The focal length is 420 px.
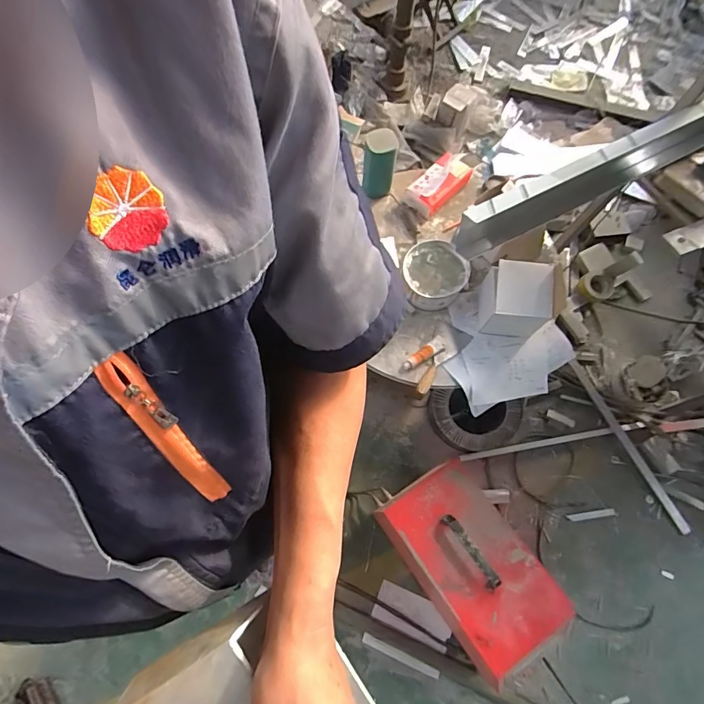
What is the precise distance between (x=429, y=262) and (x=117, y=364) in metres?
0.933

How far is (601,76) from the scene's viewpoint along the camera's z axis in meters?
1.918

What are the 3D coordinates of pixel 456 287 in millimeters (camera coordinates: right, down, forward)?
(238, -146, 998)

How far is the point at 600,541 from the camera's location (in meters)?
1.309

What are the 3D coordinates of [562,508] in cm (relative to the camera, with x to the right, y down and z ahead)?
(65.4, 49.6, 133.7)

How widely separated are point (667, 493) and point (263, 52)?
1656 mm

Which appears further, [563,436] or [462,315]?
[563,436]

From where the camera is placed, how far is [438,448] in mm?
1411

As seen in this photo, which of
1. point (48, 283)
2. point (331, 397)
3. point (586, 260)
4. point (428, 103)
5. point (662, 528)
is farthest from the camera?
point (428, 103)

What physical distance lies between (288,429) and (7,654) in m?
1.593

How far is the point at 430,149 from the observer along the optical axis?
177.9 centimetres

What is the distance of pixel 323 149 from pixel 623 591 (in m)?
1.553

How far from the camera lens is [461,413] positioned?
1357mm

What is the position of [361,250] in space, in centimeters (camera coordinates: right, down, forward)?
(0.5, -6.0, 25.5)

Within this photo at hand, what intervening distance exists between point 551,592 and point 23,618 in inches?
42.05

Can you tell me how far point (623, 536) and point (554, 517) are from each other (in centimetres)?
20.4

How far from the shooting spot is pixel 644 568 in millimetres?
1278

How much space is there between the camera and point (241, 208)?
17.1cm

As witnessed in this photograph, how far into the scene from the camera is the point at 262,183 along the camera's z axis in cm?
17.3

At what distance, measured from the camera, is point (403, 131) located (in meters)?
1.789

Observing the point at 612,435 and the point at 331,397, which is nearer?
the point at 331,397

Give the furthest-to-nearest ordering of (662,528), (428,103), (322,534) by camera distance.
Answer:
(428,103) > (662,528) > (322,534)

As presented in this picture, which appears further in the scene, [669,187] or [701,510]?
[701,510]
